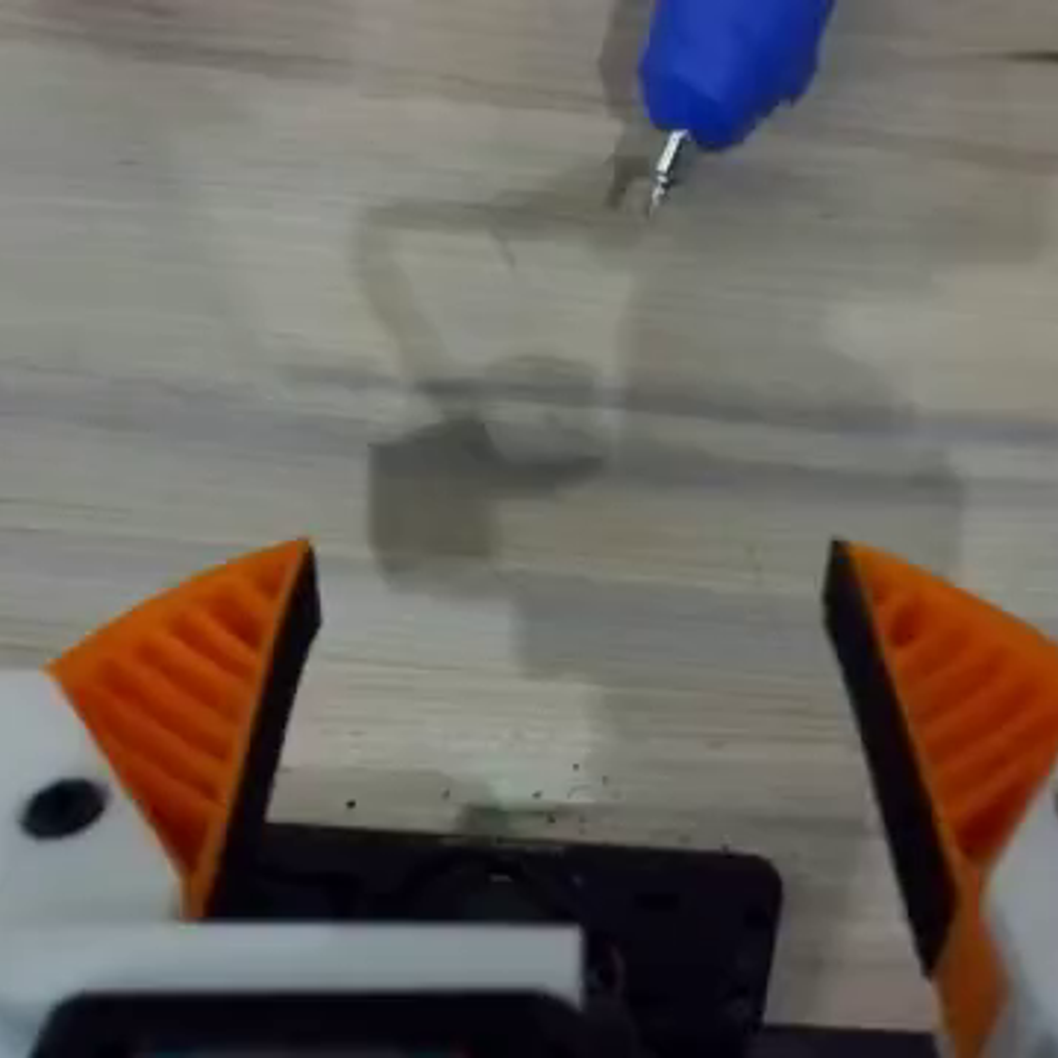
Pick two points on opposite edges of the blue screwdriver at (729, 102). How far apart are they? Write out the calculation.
Actual size ≈ 4.3 cm
Edge pixels: (642, 102), (794, 102)
Apparent size = 794 - 642 = 152 px
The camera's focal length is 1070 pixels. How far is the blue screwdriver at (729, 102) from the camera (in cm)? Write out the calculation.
Depth = focal length × actual size / apparent size = 1070 × 4.3 / 152 = 30.3 cm
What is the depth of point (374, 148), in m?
0.33
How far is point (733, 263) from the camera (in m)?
0.34
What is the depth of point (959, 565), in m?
0.37
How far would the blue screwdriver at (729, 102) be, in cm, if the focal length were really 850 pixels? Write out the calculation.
Depth = focal length × actual size / apparent size = 850 × 4.3 / 152 = 24.0 cm
